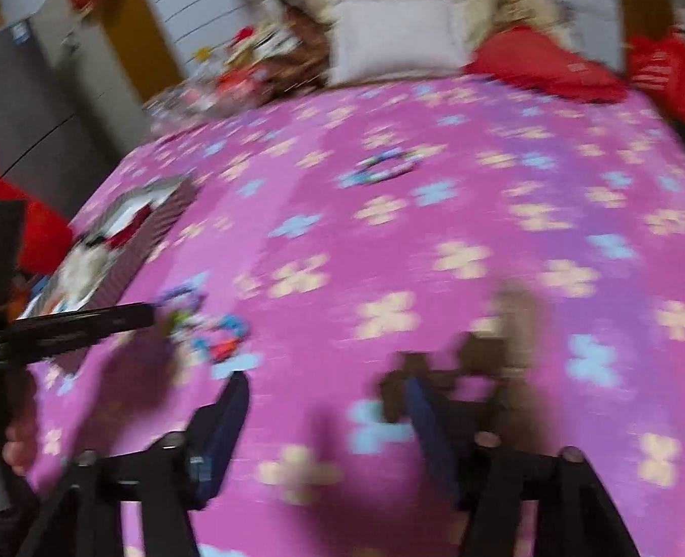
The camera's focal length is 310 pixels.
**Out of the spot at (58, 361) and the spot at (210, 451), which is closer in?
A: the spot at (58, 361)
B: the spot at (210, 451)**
B: the spot at (210, 451)

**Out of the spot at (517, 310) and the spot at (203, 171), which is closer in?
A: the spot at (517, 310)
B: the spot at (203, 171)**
A: the spot at (517, 310)

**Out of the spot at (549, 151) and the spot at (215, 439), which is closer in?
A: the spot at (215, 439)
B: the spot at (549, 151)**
A: the spot at (215, 439)

